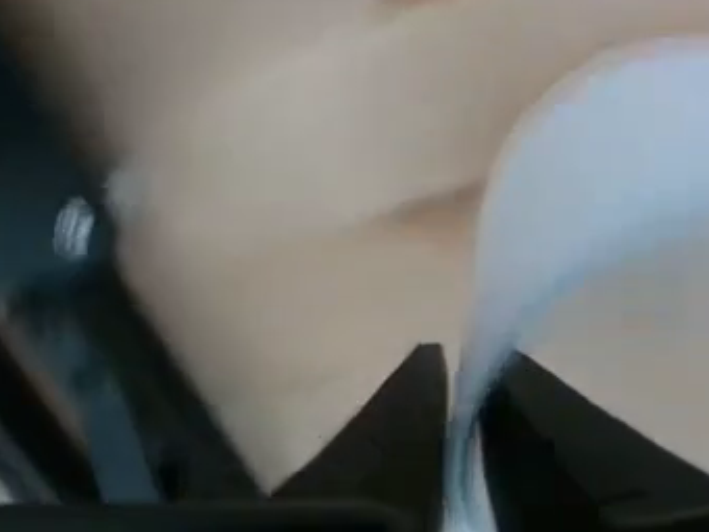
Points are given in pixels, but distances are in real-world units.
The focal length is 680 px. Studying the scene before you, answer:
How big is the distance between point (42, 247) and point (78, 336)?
0.089 ft

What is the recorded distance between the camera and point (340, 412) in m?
0.212

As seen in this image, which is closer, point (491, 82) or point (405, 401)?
point (405, 401)

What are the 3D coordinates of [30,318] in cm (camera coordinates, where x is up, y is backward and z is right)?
(-1.4, -18.5, -8.6)

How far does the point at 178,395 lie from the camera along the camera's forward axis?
0.208 metres

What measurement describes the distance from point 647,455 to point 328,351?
14.0 centimetres

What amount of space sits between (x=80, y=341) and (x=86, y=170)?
0.051 metres

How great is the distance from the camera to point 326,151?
170 mm

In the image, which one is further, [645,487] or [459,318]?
[459,318]

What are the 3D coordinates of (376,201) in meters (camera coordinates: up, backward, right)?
(0.017, -0.174, 0.006)

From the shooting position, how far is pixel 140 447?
19.1 cm

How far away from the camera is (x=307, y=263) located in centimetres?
18.7

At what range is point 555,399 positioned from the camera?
8.1cm

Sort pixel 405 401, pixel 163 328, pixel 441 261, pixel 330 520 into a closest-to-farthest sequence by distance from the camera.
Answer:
pixel 330 520, pixel 405 401, pixel 441 261, pixel 163 328

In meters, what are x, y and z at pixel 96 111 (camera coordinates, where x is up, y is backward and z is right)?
(0.040, -0.176, -0.066)

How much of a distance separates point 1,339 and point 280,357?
91mm

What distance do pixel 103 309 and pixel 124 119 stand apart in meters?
0.052

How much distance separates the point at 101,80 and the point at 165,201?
34 mm

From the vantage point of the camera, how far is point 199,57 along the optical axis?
16.4 centimetres

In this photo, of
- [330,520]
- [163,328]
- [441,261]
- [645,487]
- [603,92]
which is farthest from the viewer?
[163,328]

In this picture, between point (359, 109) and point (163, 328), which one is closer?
point (359, 109)

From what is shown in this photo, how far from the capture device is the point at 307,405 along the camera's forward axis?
21.3 cm

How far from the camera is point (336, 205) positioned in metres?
0.177
